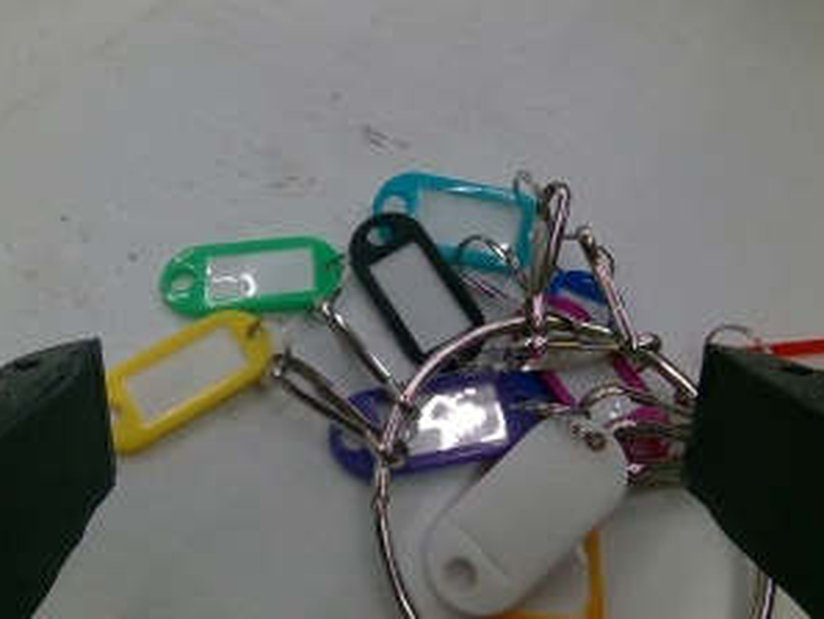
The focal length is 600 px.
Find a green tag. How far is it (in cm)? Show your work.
Location: (253, 274)
Edge pixels: (161, 282), (340, 271)
Size in pixels = √((340 - 161)² + (282 - 271)²) = 179 px
True size ≈ 4.8 cm
Distance from the camera = focal length · true size / size in pixels = 600 · 4.8 / 179 = 16.1 cm
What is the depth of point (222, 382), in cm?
14.4
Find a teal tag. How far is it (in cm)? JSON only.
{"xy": [452, 208], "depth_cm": 17.3}
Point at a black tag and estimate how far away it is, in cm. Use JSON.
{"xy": [413, 288], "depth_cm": 15.6}
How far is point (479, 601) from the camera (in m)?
0.121
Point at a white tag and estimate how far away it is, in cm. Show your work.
Location: (526, 512)
Edge pixels: (440, 597), (588, 449)
Size in pixels = √((588 - 440)² + (597 - 449)²) = 209 px
True size ≈ 4.4 cm
Distance from the camera = focal length · true size / size in pixels = 600 · 4.4 / 209 = 12.6 cm
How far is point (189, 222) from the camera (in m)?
0.172
